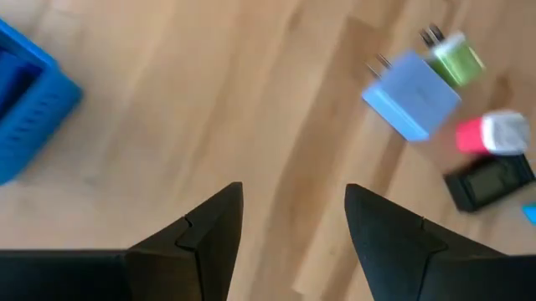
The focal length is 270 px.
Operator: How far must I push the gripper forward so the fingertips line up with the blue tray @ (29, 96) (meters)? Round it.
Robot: It's 0.06 m.
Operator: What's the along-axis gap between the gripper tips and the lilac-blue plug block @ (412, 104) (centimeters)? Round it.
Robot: It's 11 cm.
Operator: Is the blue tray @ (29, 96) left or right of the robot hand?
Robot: Confirmed: left.
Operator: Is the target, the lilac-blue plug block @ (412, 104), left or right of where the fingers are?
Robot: For the lilac-blue plug block @ (412, 104), it's right.
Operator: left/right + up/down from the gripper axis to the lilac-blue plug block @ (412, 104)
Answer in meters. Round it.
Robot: Move the gripper 0.10 m right and 0.02 m up.
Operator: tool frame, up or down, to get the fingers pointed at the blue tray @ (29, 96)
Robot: In the end effector's frame, pointing straight at the blue tray @ (29, 96) requires the gripper to move up.
